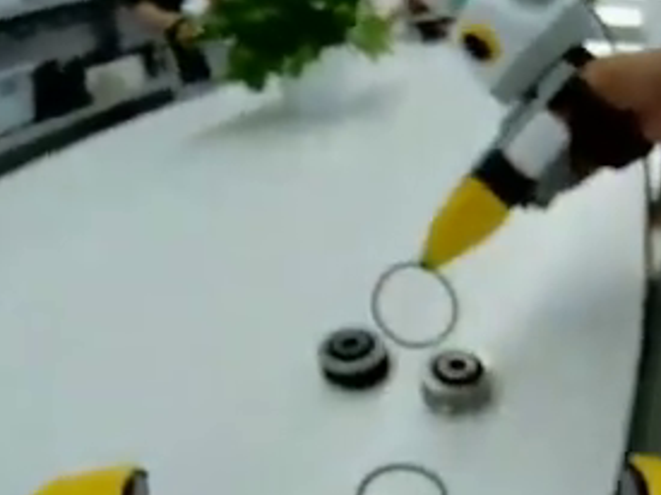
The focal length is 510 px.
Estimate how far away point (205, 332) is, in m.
0.362
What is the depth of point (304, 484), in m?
0.235
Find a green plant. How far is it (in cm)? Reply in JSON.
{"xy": [277, 18], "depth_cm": 81.8}
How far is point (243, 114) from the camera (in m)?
1.059
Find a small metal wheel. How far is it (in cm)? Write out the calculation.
Pixel: (352, 354)
Edges: (320, 359), (388, 359)
Span in the image = 388 - 320 = 68 px
Real span ≈ 4.0 cm
Depth = focal length · real span / span in the image = 510 · 4.0 / 68 = 30.0 cm
